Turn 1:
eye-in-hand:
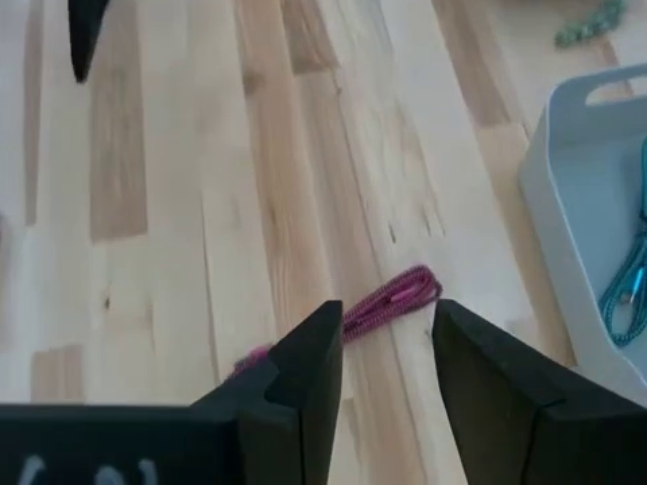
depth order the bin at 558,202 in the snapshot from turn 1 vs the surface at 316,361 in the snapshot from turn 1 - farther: The bin at 558,202 in the snapshot from turn 1
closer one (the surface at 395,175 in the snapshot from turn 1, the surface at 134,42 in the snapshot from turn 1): The surface at 395,175 in the snapshot from turn 1
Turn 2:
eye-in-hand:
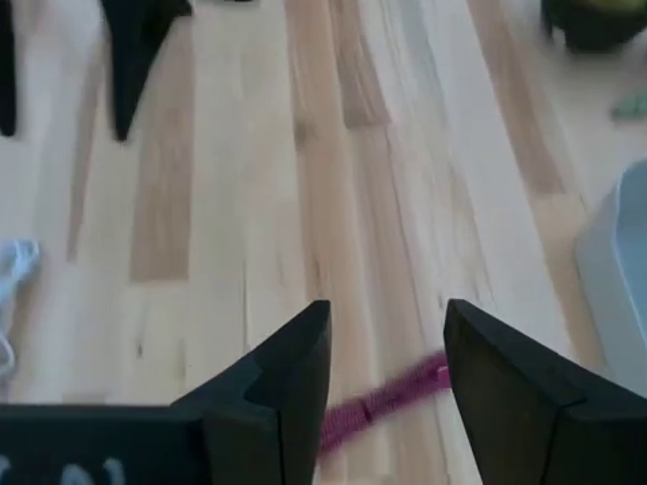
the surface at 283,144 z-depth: 14.6 inches
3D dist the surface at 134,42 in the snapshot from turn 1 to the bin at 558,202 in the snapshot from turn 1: 14.9 inches
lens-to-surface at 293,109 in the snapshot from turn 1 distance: 14.2 inches
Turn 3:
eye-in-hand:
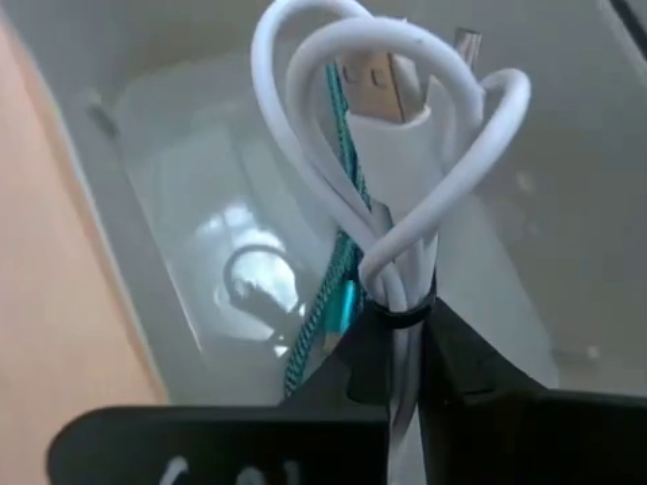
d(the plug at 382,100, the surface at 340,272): 3.5 inches
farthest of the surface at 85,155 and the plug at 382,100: The surface at 85,155
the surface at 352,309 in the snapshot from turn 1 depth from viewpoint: 11.8 inches
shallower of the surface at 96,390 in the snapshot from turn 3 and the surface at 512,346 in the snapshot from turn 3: The surface at 96,390 in the snapshot from turn 3
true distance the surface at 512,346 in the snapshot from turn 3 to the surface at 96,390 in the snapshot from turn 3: 6.0 inches
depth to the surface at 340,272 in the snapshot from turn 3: 6.3 inches
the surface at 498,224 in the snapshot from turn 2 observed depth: 12.6 inches
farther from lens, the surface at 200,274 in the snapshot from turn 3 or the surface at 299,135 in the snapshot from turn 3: The surface at 200,274 in the snapshot from turn 3
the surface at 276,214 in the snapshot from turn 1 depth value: 13.1 inches
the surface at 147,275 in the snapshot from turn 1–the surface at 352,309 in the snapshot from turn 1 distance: 6.1 inches
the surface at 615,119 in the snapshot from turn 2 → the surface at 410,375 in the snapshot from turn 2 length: 10.5 inches
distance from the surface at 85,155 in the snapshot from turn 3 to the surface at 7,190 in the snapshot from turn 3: 1.1 inches
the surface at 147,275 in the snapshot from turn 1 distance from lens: 13.0 inches
